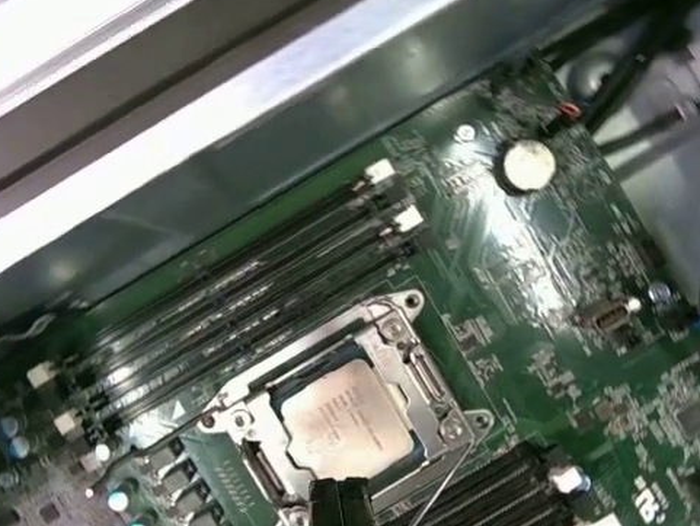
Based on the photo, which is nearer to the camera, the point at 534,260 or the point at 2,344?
the point at 2,344

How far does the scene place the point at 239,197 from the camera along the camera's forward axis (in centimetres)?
19.6

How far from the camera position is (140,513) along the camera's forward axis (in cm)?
22.4

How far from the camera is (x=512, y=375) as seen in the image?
0.238m

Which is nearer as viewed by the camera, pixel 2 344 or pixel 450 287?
pixel 2 344

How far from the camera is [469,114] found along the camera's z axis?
0.780ft

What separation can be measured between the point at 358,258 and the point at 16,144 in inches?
6.44

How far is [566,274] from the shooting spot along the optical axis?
24.0 centimetres

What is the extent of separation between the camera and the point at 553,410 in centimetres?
23.9

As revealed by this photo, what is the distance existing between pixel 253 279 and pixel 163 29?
0.508 feet

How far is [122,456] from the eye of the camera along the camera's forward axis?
0.737ft

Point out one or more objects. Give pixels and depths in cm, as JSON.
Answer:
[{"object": "cpu", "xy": [347, 418], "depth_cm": 22.4}]

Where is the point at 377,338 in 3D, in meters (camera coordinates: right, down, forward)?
(0.011, 0.030, 0.227)

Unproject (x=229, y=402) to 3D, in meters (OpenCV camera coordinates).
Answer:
(-0.048, 0.056, 0.227)

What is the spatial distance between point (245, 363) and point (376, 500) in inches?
2.98

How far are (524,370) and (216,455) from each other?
0.129m

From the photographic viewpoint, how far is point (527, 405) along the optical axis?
9.37 inches
